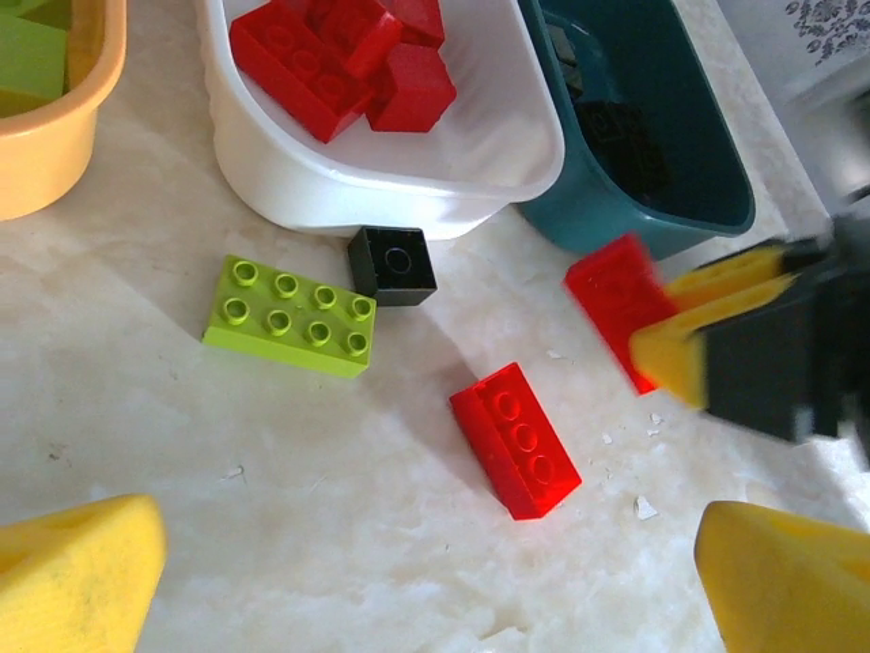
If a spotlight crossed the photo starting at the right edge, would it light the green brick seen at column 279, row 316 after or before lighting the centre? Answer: After.
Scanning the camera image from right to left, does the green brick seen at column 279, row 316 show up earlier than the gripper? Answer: No.
